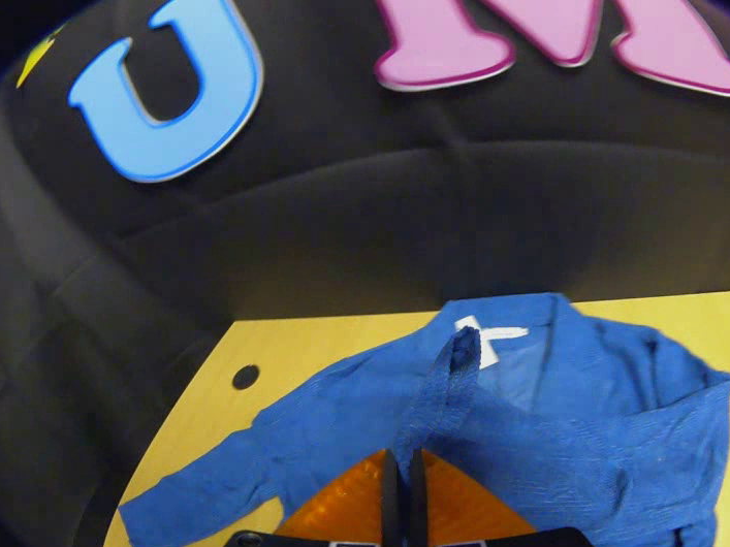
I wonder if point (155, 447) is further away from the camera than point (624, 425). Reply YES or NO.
YES
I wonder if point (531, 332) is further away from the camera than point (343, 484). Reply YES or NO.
YES
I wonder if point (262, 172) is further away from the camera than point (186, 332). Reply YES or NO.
NO
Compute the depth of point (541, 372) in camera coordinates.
31.5 cm
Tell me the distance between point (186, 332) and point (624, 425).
86.5 cm
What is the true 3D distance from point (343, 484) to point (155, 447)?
53.0 cm
